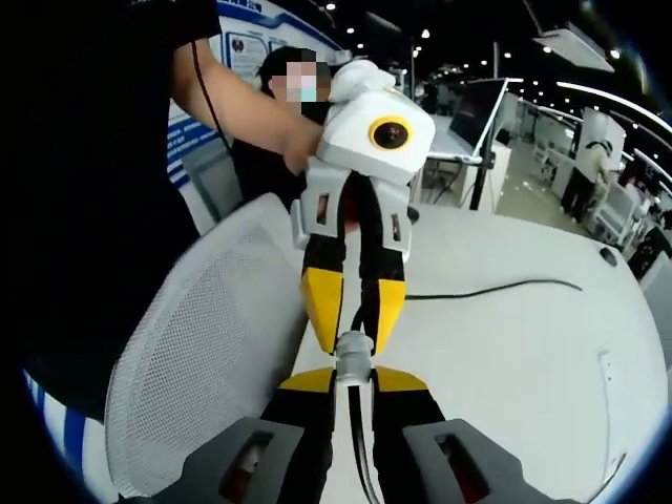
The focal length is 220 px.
Which of point (475, 285) and point (532, 243) is at the front, depth-wise?
=> Point (475, 285).
What's the camera's distance to point (218, 231)?
=> 241 millimeters.
Can you measure point (475, 405) to point (357, 294)?
=> 243 millimeters.
For point (440, 347) and point (444, 251), which is farther from the camera?
=> Point (444, 251).
